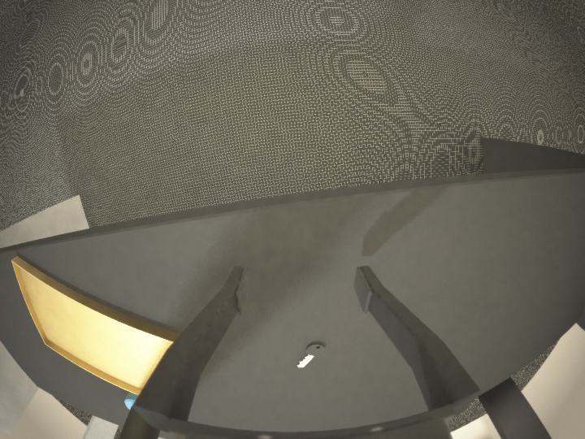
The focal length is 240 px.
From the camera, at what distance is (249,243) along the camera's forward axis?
7.11 inches

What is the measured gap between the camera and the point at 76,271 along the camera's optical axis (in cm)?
18.6

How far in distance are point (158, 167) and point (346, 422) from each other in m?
0.99

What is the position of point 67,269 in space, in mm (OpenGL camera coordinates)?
(-257, -57, -185)

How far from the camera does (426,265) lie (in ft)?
0.64

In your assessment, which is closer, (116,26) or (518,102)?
(116,26)

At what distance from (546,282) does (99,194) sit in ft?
4.83

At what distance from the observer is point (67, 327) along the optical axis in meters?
0.21

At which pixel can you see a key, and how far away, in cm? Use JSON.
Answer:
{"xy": [311, 352], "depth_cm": 22.0}

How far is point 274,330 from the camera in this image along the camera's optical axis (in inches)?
8.35

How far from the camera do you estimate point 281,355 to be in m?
0.23

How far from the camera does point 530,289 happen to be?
8.99 inches

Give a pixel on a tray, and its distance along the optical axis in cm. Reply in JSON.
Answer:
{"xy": [92, 331], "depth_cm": 21.3}

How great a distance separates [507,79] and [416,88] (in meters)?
0.64

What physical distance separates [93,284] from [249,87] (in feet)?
2.59

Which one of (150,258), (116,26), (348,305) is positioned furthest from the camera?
(116,26)

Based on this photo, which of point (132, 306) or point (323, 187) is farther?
point (323, 187)

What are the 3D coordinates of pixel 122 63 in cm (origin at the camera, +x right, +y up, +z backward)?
(-71.0, 65.3, -67.6)

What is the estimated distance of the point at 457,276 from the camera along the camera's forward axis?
203 mm
